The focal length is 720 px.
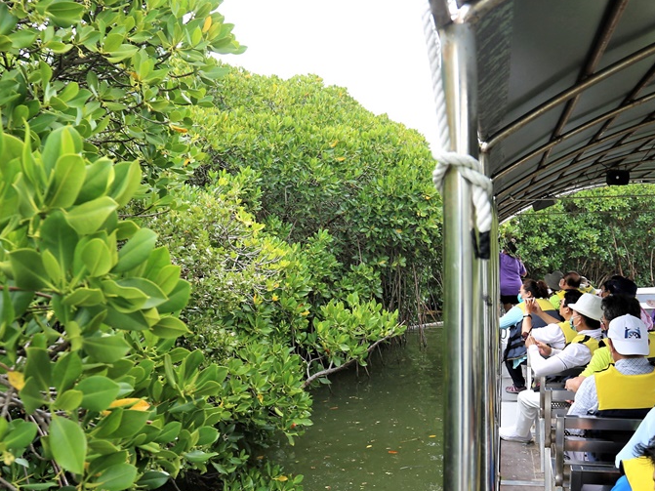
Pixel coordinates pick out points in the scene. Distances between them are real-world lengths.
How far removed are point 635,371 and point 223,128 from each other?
19.0 ft

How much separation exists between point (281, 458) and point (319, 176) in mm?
3437

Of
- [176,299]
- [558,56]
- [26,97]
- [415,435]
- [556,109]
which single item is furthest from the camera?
[415,435]

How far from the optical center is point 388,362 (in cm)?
1071

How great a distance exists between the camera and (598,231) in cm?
2229

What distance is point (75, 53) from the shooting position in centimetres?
278

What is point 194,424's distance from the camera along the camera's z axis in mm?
2387

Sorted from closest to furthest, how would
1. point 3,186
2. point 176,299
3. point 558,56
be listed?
point 3,186 → point 176,299 → point 558,56

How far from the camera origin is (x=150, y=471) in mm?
2064

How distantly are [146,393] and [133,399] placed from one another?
0.52 m

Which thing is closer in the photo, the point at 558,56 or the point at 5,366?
the point at 5,366

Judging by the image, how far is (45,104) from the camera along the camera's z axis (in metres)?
2.24

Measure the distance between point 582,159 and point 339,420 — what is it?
12.9ft

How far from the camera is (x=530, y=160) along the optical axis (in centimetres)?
489

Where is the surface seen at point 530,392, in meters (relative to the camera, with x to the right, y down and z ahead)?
(1.60, 1.17, 5.77)

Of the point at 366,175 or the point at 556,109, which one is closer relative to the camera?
the point at 556,109

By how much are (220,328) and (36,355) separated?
14.0 ft

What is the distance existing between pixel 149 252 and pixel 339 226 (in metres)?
8.43

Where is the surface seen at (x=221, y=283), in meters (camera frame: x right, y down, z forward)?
(-0.79, 0.28, 5.36)

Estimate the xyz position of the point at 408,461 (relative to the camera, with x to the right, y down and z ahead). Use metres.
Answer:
(0.80, 2.13, 7.13)

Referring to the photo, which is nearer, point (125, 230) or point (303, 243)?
point (125, 230)

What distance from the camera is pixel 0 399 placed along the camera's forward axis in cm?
191

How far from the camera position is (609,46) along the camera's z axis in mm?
3049
